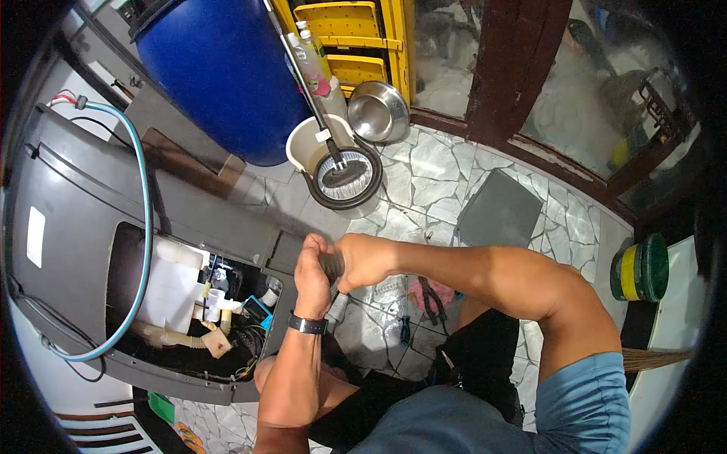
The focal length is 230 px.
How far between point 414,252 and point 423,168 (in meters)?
0.74

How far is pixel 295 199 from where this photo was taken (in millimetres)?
1018

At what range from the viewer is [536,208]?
792 millimetres

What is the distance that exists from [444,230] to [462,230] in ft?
0.24

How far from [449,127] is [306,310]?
98.6 centimetres

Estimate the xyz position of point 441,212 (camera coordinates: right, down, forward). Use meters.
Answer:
(0.334, -0.046, 0.879)

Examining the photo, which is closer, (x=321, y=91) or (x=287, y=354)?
(x=287, y=354)

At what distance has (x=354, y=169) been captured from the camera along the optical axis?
789mm

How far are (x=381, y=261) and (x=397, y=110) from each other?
0.69 metres

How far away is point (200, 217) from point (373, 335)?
697mm

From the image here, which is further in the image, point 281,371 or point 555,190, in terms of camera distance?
point 555,190

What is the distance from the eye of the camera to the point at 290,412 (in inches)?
10.38

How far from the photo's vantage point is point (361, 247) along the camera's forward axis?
0.33m

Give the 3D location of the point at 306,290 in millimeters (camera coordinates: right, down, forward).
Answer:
(-73, 96, 321)

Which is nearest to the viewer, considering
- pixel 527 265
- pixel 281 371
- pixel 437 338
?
pixel 527 265

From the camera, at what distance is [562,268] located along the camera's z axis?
0.622ft

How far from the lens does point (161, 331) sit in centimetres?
35.7

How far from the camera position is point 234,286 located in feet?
2.12

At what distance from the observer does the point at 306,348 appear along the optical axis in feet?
1.02

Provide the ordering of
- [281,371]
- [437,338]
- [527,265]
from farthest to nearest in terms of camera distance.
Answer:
[437,338], [281,371], [527,265]

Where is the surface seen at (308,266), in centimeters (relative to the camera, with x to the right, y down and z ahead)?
(-7.0, 6.2, 32.6)

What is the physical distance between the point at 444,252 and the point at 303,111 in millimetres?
864
